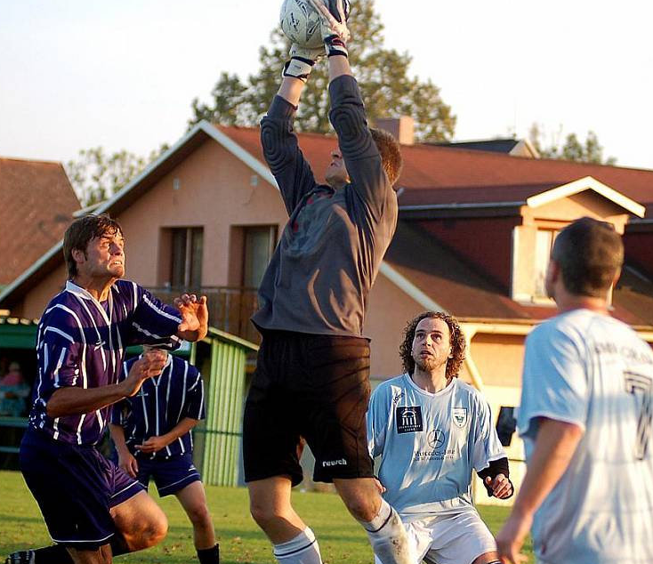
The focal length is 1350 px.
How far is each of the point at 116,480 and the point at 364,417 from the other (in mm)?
1669

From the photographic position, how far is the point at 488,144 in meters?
42.4

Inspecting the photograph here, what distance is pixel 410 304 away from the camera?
28.6 meters

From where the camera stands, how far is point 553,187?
1140 inches

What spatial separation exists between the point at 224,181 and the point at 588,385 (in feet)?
95.3

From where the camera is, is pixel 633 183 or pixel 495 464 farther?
pixel 633 183

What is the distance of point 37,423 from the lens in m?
6.55

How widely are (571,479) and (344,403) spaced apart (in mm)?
1525

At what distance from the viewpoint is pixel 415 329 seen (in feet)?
26.9

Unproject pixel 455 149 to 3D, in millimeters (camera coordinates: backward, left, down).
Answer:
(-36780, -3491, -3612)

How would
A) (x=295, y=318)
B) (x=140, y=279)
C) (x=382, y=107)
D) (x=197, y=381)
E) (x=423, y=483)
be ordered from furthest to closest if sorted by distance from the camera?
(x=382, y=107)
(x=140, y=279)
(x=197, y=381)
(x=423, y=483)
(x=295, y=318)

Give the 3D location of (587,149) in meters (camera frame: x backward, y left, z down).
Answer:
(-70.86, -13.66, -6.91)

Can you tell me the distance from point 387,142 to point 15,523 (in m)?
8.77

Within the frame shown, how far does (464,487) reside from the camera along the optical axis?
301 inches

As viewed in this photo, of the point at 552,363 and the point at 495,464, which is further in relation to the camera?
the point at 495,464

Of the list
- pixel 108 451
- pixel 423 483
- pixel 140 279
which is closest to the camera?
pixel 423 483

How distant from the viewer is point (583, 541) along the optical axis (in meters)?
4.38

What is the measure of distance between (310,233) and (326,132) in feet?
165

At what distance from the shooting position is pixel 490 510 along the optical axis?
2074cm

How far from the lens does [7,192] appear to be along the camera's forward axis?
44954 mm

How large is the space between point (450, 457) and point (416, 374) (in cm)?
58

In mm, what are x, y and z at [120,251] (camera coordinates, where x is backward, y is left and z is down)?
(-6783, 1031, -154)

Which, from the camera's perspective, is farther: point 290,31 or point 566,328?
point 290,31
